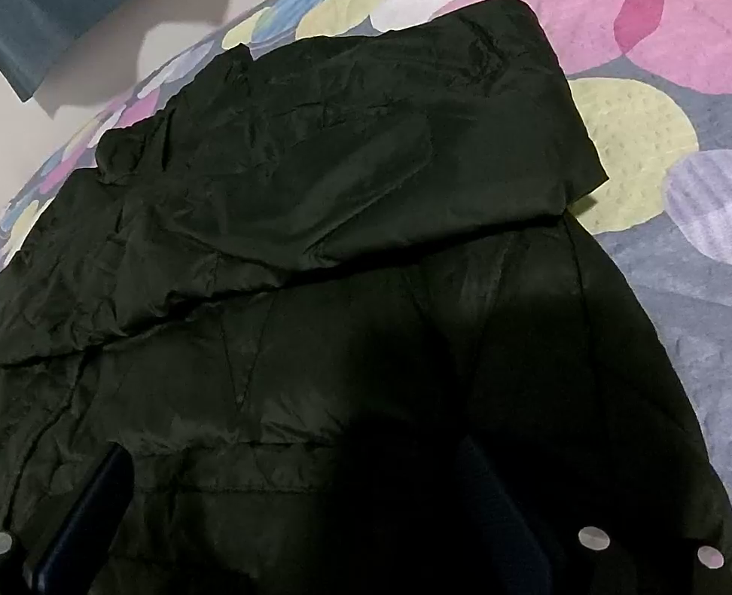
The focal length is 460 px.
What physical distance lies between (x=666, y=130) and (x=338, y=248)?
0.140 m

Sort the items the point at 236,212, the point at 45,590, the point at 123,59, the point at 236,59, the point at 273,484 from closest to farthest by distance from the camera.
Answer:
the point at 45,590, the point at 273,484, the point at 236,212, the point at 236,59, the point at 123,59

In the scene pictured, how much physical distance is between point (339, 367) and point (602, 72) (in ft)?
0.594

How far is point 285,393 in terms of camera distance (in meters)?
0.144

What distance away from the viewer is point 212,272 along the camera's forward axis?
7.04 inches

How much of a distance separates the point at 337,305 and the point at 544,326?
0.069 metres

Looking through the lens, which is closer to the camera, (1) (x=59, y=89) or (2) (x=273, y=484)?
(2) (x=273, y=484)

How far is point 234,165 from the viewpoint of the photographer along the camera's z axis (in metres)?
0.217

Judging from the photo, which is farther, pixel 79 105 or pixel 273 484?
pixel 79 105

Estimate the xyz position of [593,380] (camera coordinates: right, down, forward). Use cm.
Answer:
(6.2, 2.1, 11.3)

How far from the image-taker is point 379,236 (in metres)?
0.150

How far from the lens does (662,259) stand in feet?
0.402

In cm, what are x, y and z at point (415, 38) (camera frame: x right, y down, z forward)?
(2.7, -12.2, 19.4)

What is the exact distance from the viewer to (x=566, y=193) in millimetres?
132

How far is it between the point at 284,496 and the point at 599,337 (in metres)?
0.103

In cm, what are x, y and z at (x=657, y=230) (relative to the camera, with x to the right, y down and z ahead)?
(9.6, -2.3, 12.9)

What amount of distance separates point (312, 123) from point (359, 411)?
0.424 feet

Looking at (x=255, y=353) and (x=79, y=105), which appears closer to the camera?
(x=255, y=353)

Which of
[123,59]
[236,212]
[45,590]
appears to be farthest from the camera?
[123,59]

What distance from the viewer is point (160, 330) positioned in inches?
7.34

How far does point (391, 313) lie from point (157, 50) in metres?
0.747

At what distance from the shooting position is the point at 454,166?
0.148m

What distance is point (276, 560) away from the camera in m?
0.118
